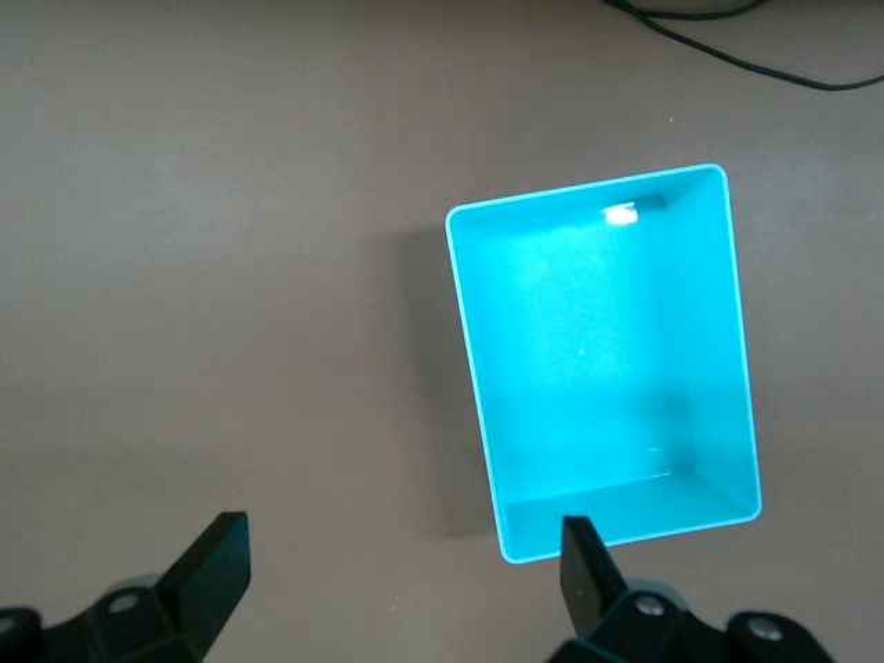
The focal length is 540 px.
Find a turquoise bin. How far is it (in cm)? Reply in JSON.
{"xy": [600, 289], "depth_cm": 55.2}
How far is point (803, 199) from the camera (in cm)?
54.9
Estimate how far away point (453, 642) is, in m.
0.592
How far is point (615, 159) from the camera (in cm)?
54.0
